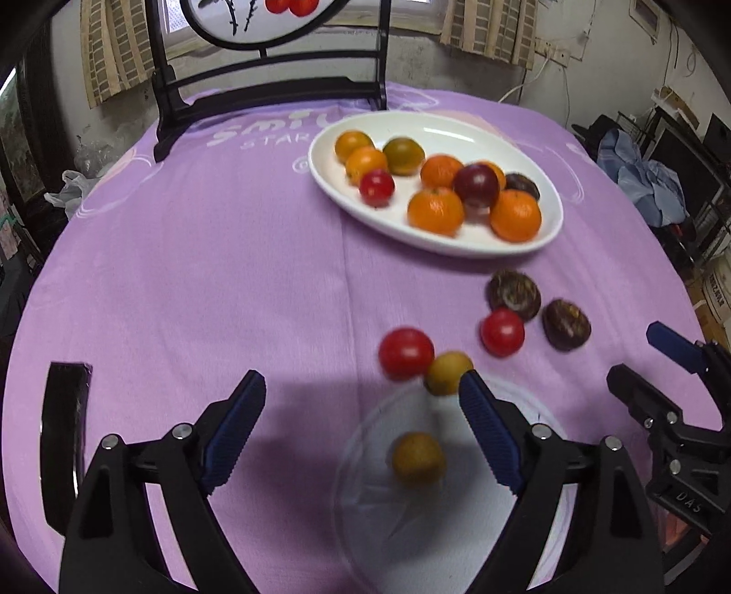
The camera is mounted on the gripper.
Prompt: Which of the white plate at pixel column 463, row 141 or the red fruit at pixel column 407, row 349 is the shorter distance from the camera?
A) the white plate
B) the red fruit
Response: B) the red fruit

Prompt: How wide is the red fruit at pixel column 407, row 349 from the gripper's point of view?
A) 1.7cm
B) 3.0cm
Response: B) 3.0cm

